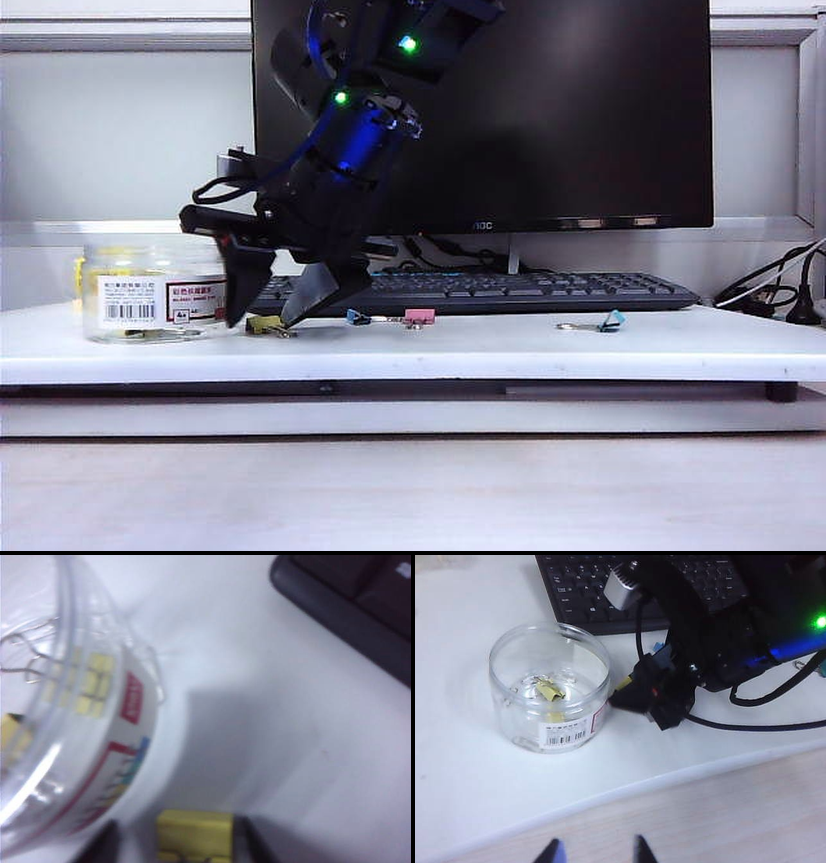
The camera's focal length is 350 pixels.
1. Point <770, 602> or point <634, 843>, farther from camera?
Point <634, 843>
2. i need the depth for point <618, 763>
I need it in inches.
12.5 inches
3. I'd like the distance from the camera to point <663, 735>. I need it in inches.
13.6 inches
